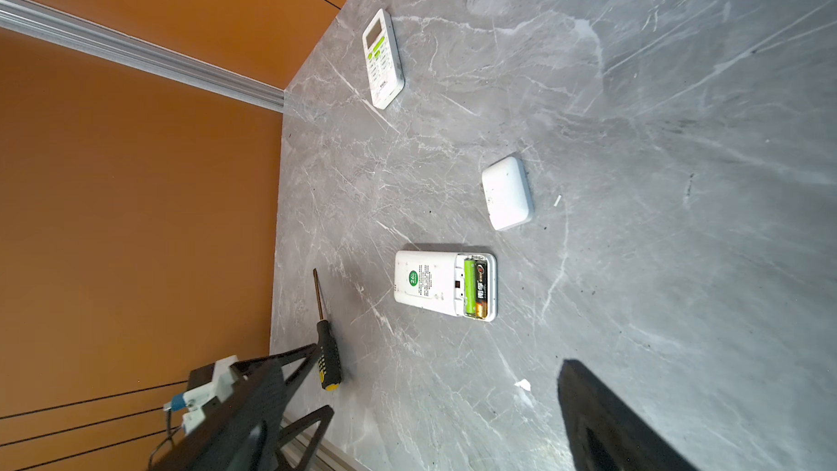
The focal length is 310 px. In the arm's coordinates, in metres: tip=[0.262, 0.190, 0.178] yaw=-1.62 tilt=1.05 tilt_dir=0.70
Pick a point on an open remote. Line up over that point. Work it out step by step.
Open remote: pixel (443, 283)
Going straight down, the gripper lands at: (612, 322)
Gap right in the picture ≈ -0.134 m
Gap up in the picture ≈ 0.021 m
Picture right, in the arm's axes = (cos(yaw), sin(yaw)) = (cos(-1.62), sin(-1.62)) = (-0.049, -0.999)
Picture up, in the arm's axes = (-sin(yaw), cos(yaw)) = (0.999, -0.049)
Move = gap right · picture right + gap up · picture up = -0.134 · (-0.049, -0.999) + 0.021 · (0.999, -0.049) = (0.028, 0.133) m
Target = tip + move = (0.262, 0.190) + (0.028, 0.133) = (0.290, 0.323) m
Distance to move = √(0.028² + 0.133²) = 0.136 m
Lined up before moving (within 0.02 m)? 0.136 ≥ 0.02, so no
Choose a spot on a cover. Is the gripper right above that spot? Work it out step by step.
Cover: pixel (507, 193)
Going straight down, the gripper lands at: (612, 322)
Gap right in the picture ≈ -0.063 m
Gap up in the picture ≈ 0.090 m
Picture right, in the arm's axes = (cos(yaw), sin(yaw)) = (cos(-1.62), sin(-1.62)) = (-0.049, -0.999)
Picture up, in the arm's axes = (-sin(yaw), cos(yaw)) = (0.999, -0.049)
Move = gap right · picture right + gap up · picture up = -0.063 · (-0.049, -0.999) + 0.090 · (0.999, -0.049) = (0.093, 0.059) m
Target = tip + move = (0.262, 0.190) + (0.093, 0.059) = (0.355, 0.249) m
Distance to move = √(0.093² + 0.059²) = 0.110 m
Lined up (within 0.02 m)? 0.110 ≥ 0.02, so no
